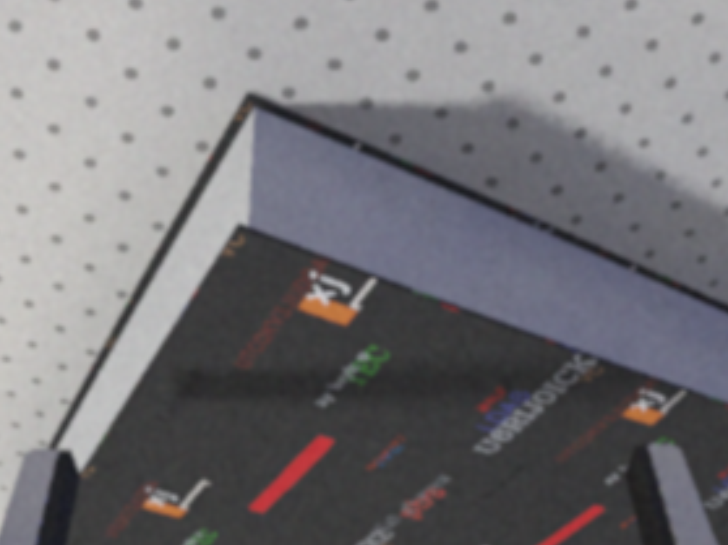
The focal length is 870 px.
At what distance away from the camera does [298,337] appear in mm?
122

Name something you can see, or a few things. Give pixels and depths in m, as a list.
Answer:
- book [455, 447]: 0.144 m

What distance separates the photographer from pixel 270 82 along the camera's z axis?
0.13 metres

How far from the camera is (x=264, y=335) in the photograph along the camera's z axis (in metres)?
0.12

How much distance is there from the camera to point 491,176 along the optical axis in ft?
0.47

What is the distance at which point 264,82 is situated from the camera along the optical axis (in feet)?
0.42

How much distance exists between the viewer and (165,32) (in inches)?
4.76
